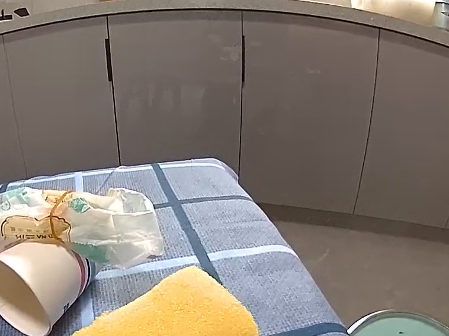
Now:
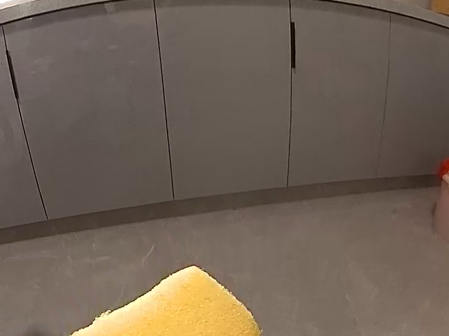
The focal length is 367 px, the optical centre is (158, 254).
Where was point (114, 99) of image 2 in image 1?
[327, 108]
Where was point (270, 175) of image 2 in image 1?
[434, 214]
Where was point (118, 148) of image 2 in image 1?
[319, 153]
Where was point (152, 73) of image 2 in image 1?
[364, 96]
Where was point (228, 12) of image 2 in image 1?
[434, 60]
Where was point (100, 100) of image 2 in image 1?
[316, 106]
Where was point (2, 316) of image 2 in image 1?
hidden
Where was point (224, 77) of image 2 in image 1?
[420, 116]
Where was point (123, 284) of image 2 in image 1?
hidden
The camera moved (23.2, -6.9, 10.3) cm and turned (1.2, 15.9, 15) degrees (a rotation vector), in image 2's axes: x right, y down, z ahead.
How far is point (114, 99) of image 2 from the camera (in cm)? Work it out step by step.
Match in image 1: (327, 108)
Lens distortion: too large to triangulate
Estimated depth ≈ 97.7 cm
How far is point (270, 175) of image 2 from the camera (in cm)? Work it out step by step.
Match in image 1: (434, 214)
Lens distortion: too large to triangulate
Estimated depth ≈ 118.3 cm
